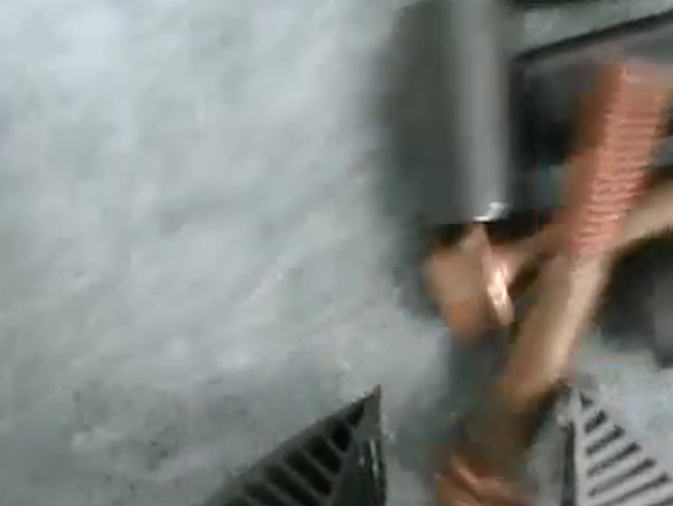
pixel (271,417) camera distance (cm) = 14.0
the copper bolt at (566,277) camera distance (cm) = 11.8
pixel (291,381) camera distance (cm) = 13.9
